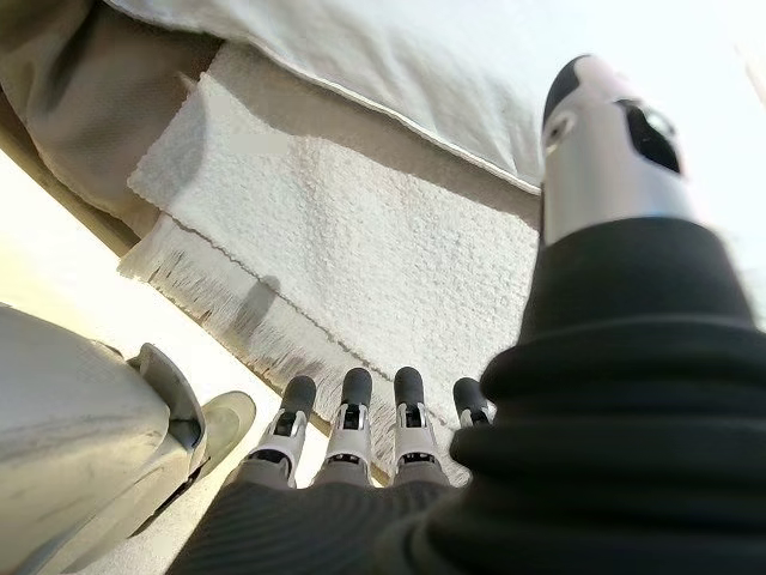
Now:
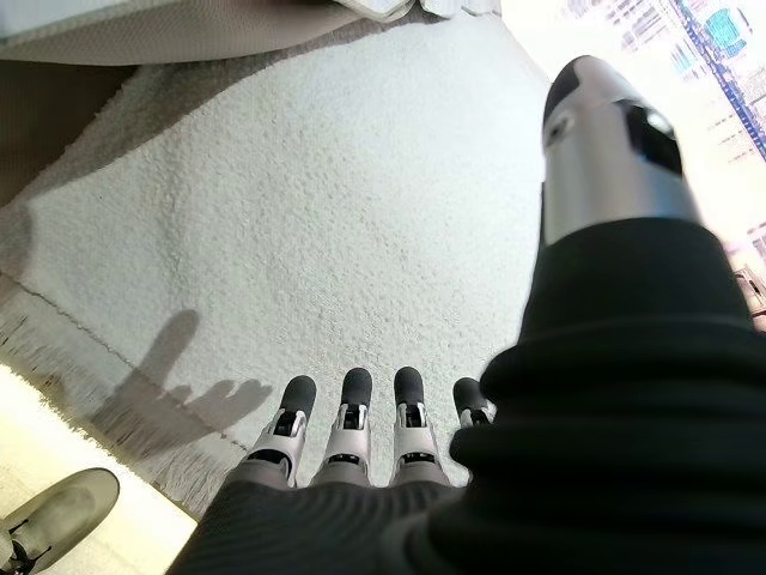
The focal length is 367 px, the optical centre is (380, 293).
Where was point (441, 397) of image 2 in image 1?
hidden
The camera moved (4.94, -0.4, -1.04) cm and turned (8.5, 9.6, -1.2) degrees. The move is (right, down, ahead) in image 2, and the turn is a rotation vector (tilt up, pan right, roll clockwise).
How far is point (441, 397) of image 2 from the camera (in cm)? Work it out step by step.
Same point in image 1: hidden, so can't triangulate
Depth by eye ≈ 35.5 cm
